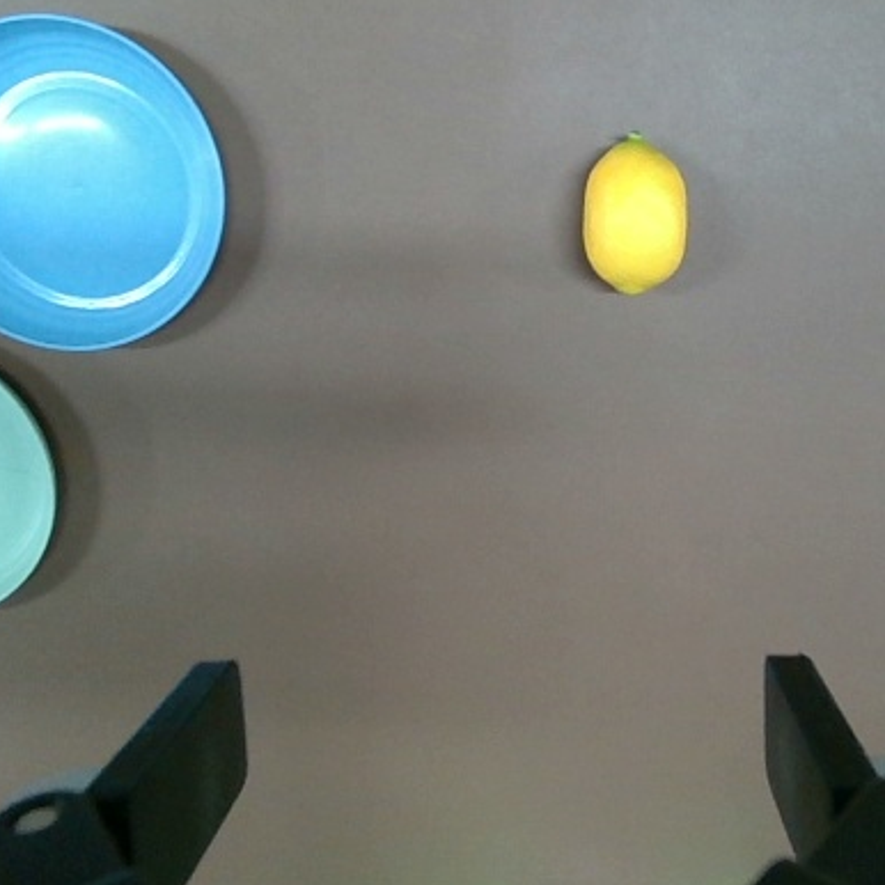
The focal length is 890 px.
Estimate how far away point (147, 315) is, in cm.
55.3
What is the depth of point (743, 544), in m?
0.599
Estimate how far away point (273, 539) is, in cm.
60.3
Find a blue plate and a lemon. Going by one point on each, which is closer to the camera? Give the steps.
Blue plate: pixel (58, 173), depth ≈ 54.5 cm
Lemon: pixel (633, 189), depth ≈ 49.3 cm
Compare the depths: 49.3 < 54.5
Closer: lemon
